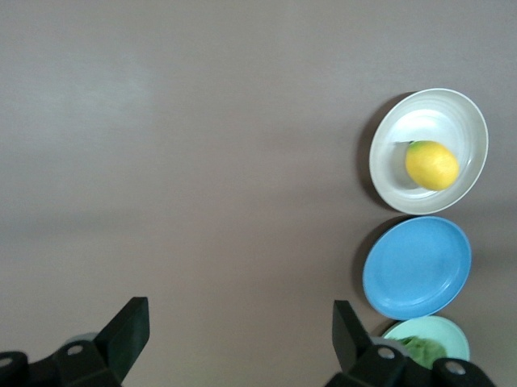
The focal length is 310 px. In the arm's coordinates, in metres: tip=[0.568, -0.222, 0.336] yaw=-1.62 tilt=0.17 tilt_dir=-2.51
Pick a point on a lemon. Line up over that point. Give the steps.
Lemon: pixel (431, 164)
Where the gripper would land: (230, 189)
Error right in the picture ≈ 0.290 m
Error up in the picture ≈ 0.039 m
Picture right, in the arm's axes = (cos(yaw), sin(yaw)) = (cos(-1.62), sin(-1.62)) = (-0.049, -0.999)
Picture up, in the arm's axes = (-sin(yaw), cos(yaw)) = (0.999, -0.049)
Move = error right × picture right + error up × picture up = 0.290 × (-0.049, -0.999) + 0.039 × (0.999, -0.049) = (0.025, -0.292) m
New position = tip + move = (0.568, -0.222) + (0.025, -0.292) = (0.593, -0.514) m
Distance to move = √(0.025² + (-0.292)²) = 0.293 m
Lined up to begin with (within 0.02 m)? 0.293 ≥ 0.02, so no
